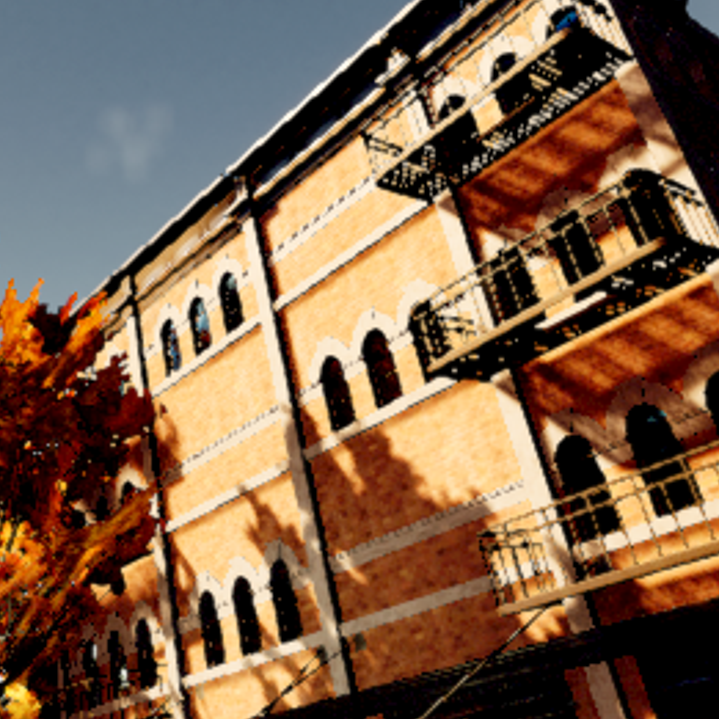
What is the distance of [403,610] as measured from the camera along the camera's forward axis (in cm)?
1216

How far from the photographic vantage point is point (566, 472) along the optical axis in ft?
35.4

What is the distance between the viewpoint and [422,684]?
11.7 meters

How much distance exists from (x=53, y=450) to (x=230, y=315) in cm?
415

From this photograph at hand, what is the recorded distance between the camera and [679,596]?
379 inches

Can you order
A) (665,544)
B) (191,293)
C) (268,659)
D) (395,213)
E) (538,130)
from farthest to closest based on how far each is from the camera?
1. (191,293)
2. (268,659)
3. (395,213)
4. (538,130)
5. (665,544)

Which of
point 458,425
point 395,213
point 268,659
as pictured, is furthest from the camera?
point 268,659

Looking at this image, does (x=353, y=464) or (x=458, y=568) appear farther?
(x=353, y=464)

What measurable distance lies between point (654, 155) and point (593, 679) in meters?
5.71

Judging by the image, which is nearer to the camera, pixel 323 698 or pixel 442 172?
pixel 442 172

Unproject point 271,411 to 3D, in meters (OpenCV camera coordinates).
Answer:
(-1.44, 0.74, 14.48)

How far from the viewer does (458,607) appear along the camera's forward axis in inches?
458

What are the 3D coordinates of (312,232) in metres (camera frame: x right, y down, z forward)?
(-0.76, -2.12, 14.10)

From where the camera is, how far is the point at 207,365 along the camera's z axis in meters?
15.9

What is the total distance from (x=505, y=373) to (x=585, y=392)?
1047 mm

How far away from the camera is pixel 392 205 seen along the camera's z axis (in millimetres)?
12883

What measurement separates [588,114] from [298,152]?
5509mm

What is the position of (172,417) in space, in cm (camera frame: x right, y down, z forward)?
(-348, 95, 1657)

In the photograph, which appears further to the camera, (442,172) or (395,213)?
(395,213)

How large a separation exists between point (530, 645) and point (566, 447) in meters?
2.24

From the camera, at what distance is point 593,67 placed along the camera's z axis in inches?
394

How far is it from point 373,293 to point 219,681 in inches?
268

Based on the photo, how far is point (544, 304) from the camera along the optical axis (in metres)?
9.28
